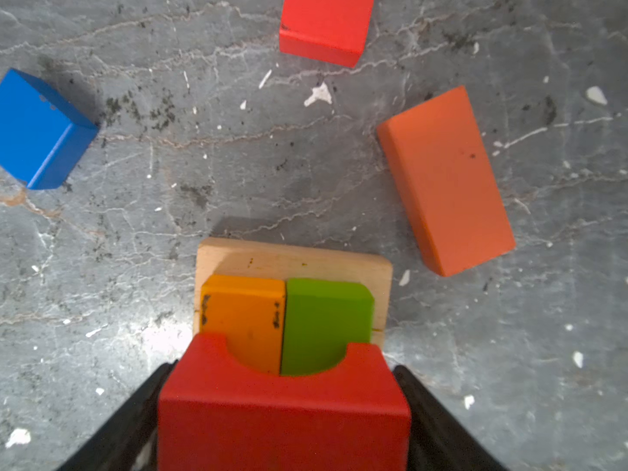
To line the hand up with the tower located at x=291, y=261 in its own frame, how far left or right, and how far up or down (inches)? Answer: Aligning the claw with the tower located at x=291, y=261 in the gripper's frame takes 0.2 inches right and 0.9 inches up.
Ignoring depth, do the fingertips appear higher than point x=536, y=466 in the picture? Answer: Yes.
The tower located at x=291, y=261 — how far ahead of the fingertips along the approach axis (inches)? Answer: About 1.2 inches.
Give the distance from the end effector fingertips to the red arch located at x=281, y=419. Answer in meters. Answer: Around 0.027 meters to the red arch located at x=281, y=419.
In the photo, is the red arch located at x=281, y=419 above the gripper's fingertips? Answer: No.
